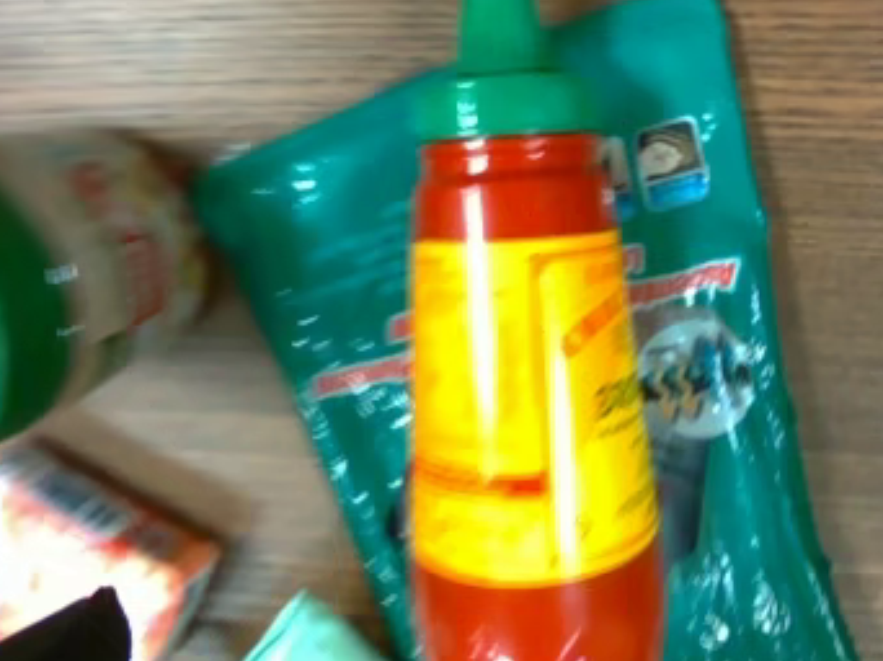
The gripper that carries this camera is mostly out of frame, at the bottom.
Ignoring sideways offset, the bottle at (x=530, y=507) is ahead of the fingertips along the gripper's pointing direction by 7.1 centimetres.
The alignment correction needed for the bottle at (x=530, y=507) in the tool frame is 0.1 centimetres to the left and 3.3 centimetres down.
